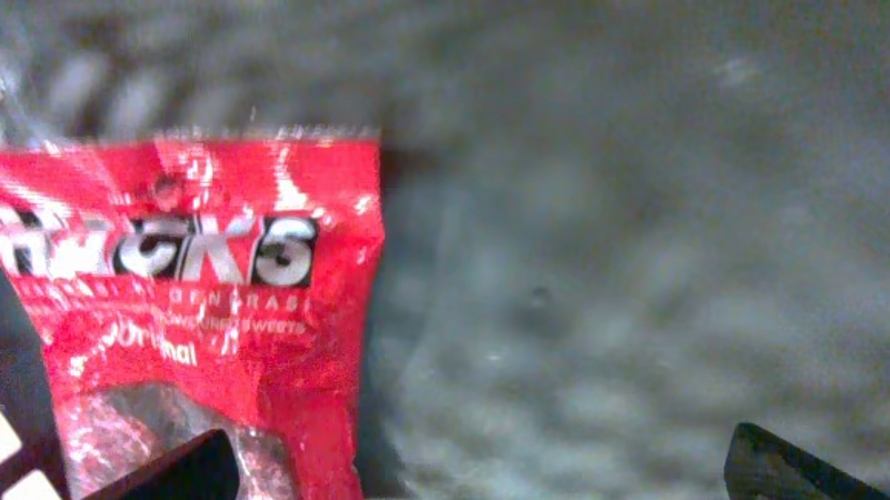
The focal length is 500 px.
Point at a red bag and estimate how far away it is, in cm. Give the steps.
Position in the image: (187, 251)
Edge pixels: (43, 345), (361, 345)
Span in pixels = 361 - 43 = 318 px
Real span ≈ 9.2 cm
Depth = focal length × real span / span in pixels = 500 × 9.2 / 318 = 14.5 cm
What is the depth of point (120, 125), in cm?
14.9
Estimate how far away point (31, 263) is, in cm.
13.6
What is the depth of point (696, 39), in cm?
13.5
